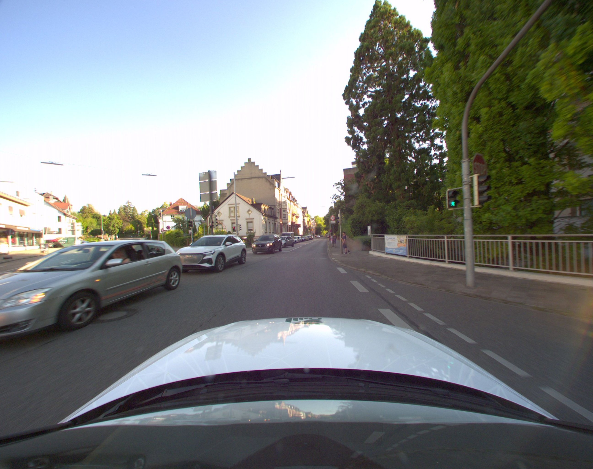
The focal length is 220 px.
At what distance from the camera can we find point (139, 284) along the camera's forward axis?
16.6 feet

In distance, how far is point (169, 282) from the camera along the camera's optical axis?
6139mm

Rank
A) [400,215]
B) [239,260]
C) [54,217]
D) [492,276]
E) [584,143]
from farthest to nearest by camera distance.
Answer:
[54,217] → [400,215] → [239,260] → [492,276] → [584,143]

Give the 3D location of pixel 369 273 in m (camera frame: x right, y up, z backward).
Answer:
(2.77, -1.60, -8.99)

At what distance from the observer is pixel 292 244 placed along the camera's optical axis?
103 ft

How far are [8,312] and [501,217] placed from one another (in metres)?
11.2

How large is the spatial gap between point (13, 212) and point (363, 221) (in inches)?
1754

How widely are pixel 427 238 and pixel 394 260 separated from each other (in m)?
2.10

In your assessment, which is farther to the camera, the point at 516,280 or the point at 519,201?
the point at 519,201

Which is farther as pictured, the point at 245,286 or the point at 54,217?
the point at 54,217

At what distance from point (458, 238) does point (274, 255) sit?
1170 cm

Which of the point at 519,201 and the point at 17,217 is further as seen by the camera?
the point at 17,217

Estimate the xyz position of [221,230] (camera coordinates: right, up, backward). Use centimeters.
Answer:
(-1305, 49, -3668)

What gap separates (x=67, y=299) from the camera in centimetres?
354

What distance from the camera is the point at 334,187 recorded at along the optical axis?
34.6m

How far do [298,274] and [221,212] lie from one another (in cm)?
3771

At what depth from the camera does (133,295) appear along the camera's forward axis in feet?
16.0

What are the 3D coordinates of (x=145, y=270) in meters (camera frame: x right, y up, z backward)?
(-3.65, -0.86, -5.23)

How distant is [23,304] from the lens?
3188 millimetres

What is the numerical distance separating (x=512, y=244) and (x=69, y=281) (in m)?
13.4

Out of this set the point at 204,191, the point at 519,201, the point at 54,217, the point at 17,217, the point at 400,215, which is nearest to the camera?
the point at 519,201

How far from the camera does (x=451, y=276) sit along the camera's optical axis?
7502mm

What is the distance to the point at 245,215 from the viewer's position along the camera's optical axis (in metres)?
42.2
